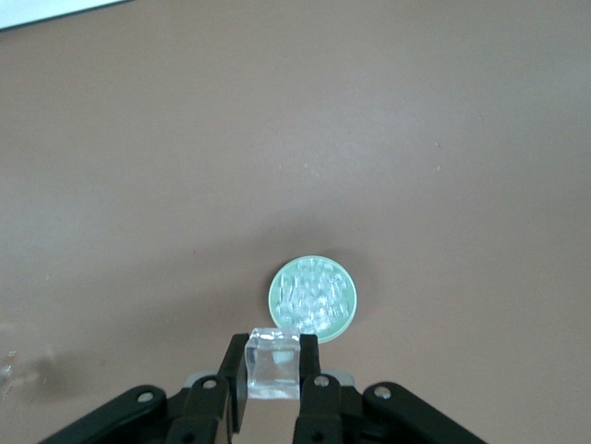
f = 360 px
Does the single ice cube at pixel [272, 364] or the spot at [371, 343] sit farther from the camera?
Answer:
spot at [371, 343]
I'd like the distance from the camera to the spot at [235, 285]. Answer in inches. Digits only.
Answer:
23.2
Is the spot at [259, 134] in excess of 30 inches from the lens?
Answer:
No
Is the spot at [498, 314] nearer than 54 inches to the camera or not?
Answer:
Yes
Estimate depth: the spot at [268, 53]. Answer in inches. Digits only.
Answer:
21.8
